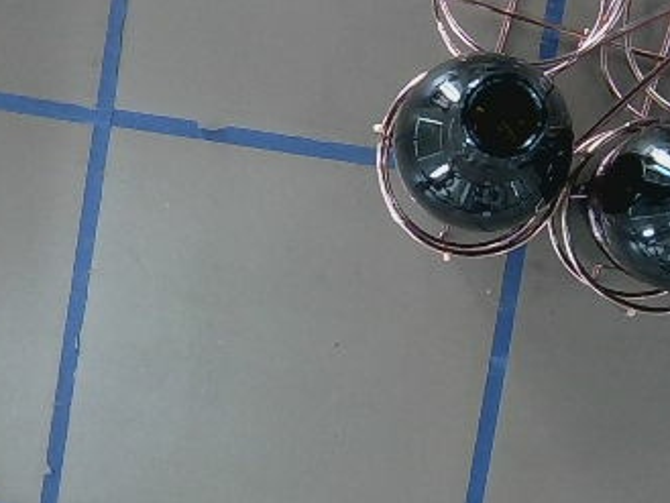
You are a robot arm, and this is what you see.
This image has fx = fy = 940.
I wonder if the surface at [249, 110] is further away from the camera than the surface at [534, 135].
Options: No | Yes

Yes

Depth to the surface at [218, 210], please.
Options: 10 cm | 31 cm | 54 cm | 18 cm

54 cm

So how far is the surface at [135, 19] from the surface at [432, 300]?
Options: 23 cm | 8 cm | 13 cm

23 cm

